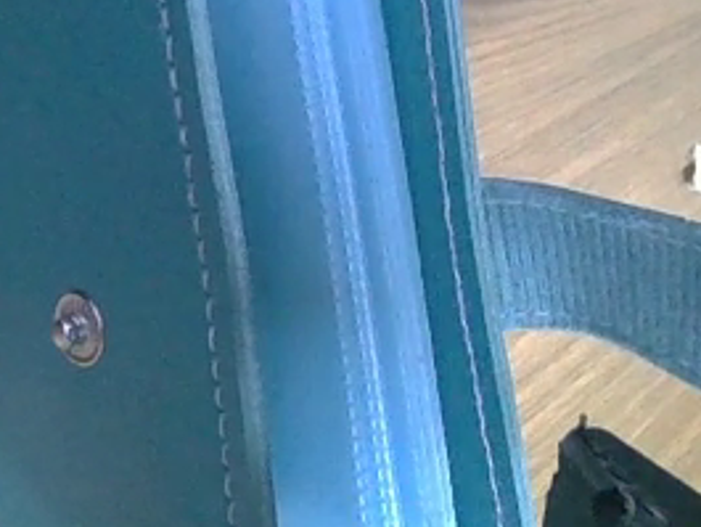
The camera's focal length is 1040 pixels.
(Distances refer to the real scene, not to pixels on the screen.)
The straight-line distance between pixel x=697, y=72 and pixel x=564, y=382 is 96 mm.
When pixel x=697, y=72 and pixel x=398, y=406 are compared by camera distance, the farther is pixel x=697, y=72.
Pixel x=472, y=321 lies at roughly 119 mm from the camera.
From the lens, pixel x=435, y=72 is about 117 mm away.
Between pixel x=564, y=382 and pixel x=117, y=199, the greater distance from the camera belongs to pixel x=564, y=382.
